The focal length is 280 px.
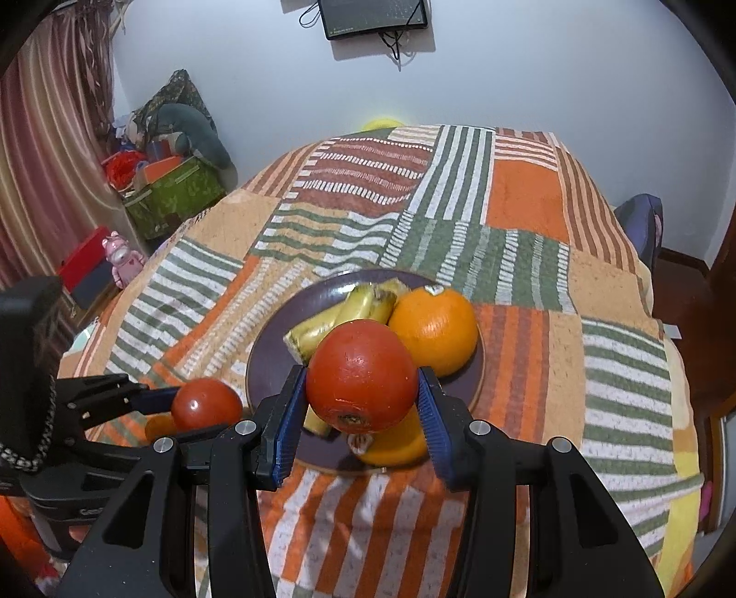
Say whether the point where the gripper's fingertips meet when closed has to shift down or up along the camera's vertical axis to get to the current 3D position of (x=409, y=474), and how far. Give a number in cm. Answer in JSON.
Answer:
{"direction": "down", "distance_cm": 6.8}

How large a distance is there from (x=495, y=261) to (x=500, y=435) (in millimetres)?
256

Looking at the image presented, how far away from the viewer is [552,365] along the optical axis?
0.598ft

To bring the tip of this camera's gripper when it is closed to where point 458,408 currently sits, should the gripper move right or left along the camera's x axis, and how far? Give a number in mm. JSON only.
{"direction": "right", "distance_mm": 31}

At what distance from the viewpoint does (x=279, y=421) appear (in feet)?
0.253

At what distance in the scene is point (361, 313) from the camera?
18.5 cm

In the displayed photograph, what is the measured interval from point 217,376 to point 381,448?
0.568 feet

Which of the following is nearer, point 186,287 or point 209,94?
point 186,287

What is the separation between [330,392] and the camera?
9.6 cm

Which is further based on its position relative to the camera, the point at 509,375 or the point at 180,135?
the point at 180,135

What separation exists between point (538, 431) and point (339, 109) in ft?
4.241

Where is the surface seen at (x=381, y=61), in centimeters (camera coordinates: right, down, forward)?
(8.6, -96.2, 81.6)

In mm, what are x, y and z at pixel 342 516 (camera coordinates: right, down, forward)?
(-10, 125, 133)

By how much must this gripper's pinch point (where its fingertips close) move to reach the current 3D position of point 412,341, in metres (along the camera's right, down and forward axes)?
(0.033, -0.013, 0.052)

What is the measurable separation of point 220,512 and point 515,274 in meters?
0.315

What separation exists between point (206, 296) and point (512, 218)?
1.322 ft

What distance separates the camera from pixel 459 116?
912mm

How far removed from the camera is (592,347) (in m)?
0.180

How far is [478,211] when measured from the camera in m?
0.326

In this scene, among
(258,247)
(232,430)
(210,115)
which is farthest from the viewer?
(210,115)

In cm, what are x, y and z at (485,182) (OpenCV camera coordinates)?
(18.3, -17.7, 35.7)

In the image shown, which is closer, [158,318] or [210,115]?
[158,318]

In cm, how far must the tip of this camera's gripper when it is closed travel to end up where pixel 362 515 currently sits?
8.4

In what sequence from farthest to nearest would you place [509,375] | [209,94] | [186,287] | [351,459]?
[209,94] → [186,287] → [509,375] → [351,459]

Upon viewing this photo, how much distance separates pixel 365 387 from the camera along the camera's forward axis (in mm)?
94

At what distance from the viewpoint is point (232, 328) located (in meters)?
0.291
